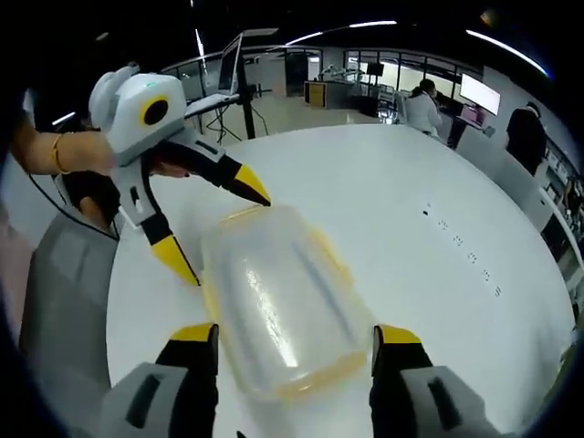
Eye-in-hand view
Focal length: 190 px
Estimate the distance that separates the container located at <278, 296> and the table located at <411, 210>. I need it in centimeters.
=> ~28.4 centimeters.
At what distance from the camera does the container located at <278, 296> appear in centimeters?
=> ~20.2 centimeters.
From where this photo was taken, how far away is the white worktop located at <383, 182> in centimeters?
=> ~37.2 centimeters.
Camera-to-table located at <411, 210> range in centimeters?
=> ~31.1 centimeters.
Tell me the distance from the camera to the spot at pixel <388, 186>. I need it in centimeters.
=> ~36.2 centimeters.
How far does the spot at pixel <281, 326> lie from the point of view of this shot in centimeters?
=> ~18.0 centimeters.
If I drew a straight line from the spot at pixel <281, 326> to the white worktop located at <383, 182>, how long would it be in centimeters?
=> ~34.9 centimeters.
